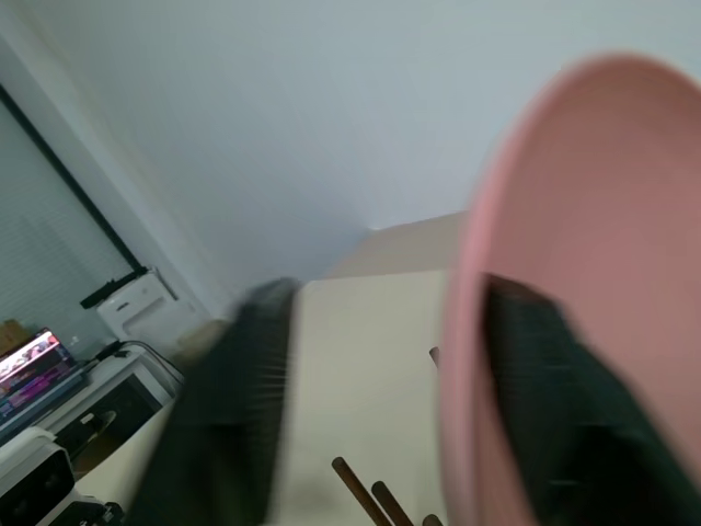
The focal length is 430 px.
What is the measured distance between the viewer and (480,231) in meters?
0.086

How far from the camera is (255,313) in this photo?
0.265ft

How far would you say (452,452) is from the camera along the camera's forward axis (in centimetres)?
7.4

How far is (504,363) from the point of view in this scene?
74 millimetres

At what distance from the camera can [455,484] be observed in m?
0.074

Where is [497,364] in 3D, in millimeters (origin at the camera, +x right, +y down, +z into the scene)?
(27, 18, 76)

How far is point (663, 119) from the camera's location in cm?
12.8

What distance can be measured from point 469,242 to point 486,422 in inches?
1.33

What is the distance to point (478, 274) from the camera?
0.084m

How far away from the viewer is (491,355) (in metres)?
0.079

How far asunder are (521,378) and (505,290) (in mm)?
17

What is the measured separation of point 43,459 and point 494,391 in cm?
26.1

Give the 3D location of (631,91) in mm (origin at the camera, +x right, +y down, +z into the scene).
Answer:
(79, -47, 118)

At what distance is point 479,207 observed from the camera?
3.40 inches

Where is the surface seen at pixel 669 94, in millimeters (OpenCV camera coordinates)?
(96, -49, 125)
